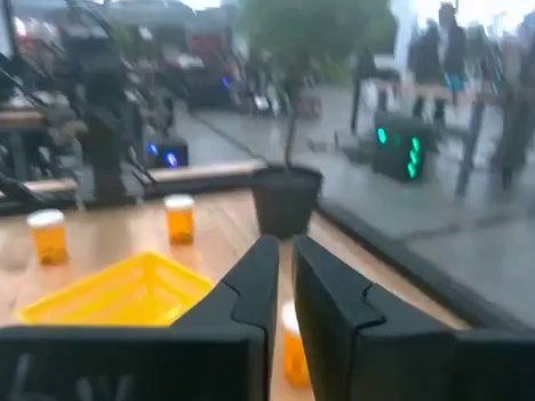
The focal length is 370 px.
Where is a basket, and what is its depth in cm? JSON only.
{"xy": [144, 291], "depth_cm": 43.6}
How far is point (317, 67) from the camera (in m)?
0.515
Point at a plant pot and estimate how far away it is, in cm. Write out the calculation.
Location: (286, 187)
Edge pixels: (286, 167), (286, 238)
Apparent size = 238 - 167 = 71 px
Physical size ~ 11.3 cm
Distance = focal length * physical size / apparent size = 370 * 11.3 / 71 = 58.9 cm
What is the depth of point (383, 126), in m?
3.469
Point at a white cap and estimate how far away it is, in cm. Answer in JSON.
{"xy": [45, 218], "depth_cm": 51.2}
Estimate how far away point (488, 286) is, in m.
1.978
